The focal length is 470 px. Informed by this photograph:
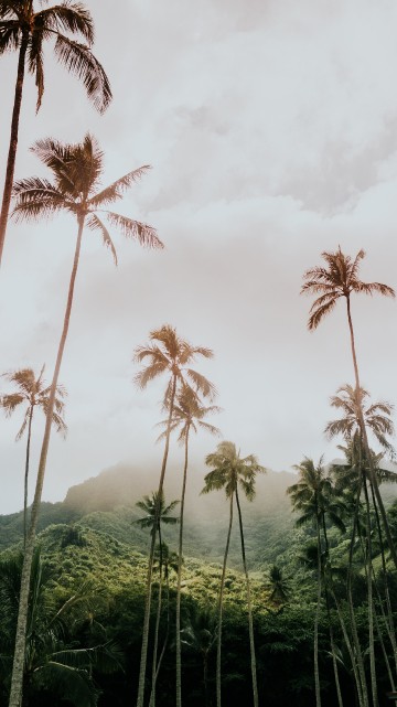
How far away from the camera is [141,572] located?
48281 millimetres

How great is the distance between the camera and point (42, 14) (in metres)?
10.9

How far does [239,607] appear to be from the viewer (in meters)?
40.2

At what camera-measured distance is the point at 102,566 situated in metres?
48.4

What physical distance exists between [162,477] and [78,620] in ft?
35.9

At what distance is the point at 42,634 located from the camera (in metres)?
16.9

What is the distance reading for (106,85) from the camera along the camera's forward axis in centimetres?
1192

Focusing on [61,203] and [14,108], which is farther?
[61,203]

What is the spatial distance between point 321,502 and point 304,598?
17.8m

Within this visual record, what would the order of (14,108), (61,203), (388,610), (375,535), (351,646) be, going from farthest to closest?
(375,535), (351,646), (388,610), (61,203), (14,108)

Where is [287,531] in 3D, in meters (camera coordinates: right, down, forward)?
(15.02, 30.05, 78.75)

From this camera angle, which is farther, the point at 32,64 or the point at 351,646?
the point at 351,646

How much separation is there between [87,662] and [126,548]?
46.2 metres

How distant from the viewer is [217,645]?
31734mm

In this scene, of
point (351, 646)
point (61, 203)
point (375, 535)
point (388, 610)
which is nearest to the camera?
point (61, 203)

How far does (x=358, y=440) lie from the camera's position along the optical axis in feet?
84.5

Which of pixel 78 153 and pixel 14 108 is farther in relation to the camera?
pixel 78 153

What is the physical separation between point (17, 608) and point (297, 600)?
36049 millimetres

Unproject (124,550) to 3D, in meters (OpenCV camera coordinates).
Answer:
(-9.36, 24.82, 58.50)

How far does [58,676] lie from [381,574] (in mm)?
34719

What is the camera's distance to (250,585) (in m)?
49.8

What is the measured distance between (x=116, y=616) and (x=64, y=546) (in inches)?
822

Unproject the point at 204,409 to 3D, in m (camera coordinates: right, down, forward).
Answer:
(0.38, 3.51, 29.08)
